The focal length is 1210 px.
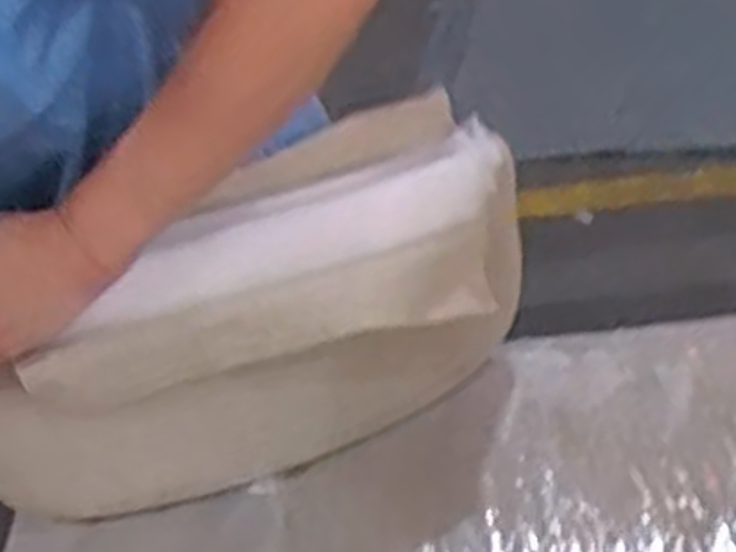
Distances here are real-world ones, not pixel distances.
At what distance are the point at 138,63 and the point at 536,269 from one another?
174.6 cm

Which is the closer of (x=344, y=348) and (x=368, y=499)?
(x=344, y=348)

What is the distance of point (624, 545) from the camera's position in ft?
2.90

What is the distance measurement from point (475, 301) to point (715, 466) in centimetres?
22.5

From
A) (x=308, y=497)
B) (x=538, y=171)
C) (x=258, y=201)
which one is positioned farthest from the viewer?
(x=538, y=171)

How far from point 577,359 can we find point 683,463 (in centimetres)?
12.9

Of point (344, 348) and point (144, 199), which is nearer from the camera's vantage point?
point (144, 199)

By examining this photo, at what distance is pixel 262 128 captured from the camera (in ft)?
2.48

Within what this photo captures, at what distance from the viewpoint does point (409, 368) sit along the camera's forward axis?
3.036ft

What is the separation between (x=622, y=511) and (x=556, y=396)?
0.11 metres

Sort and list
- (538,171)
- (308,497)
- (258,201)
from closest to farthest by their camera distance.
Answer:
(258,201), (308,497), (538,171)

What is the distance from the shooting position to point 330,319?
836 millimetres

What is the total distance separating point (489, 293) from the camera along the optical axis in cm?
92.1

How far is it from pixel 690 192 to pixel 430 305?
179.8 centimetres

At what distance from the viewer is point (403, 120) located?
35.39 inches

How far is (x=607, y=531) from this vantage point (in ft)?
2.93

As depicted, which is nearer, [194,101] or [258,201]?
[194,101]

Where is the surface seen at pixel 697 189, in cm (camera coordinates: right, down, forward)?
(69.4, -18.3, 256.6)

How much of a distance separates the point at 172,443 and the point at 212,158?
225 millimetres

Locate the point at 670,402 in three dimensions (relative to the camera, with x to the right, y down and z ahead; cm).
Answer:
(24.2, 10.1, 96.9)

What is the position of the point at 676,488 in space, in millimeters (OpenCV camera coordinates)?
(232, 160, 915)

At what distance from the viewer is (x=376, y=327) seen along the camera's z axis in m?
0.85

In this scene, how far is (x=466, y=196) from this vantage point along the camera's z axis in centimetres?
89.0
